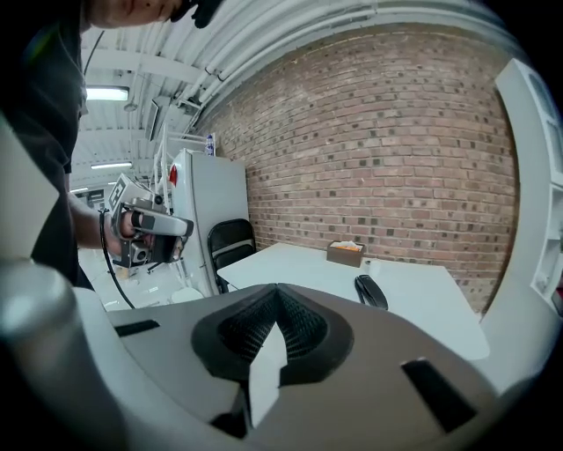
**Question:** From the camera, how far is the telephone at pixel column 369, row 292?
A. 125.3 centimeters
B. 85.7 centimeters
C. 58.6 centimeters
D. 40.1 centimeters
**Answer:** D. 40.1 centimeters

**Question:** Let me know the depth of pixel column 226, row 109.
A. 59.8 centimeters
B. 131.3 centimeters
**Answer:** B. 131.3 centimeters

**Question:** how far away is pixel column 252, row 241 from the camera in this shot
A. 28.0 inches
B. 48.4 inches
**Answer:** B. 48.4 inches

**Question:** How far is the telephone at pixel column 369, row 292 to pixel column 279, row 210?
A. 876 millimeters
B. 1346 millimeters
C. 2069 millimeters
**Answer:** A. 876 millimeters

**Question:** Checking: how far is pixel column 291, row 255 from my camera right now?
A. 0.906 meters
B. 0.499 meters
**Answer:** A. 0.906 meters

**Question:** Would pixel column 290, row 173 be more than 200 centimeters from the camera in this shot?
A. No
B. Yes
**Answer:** A. No

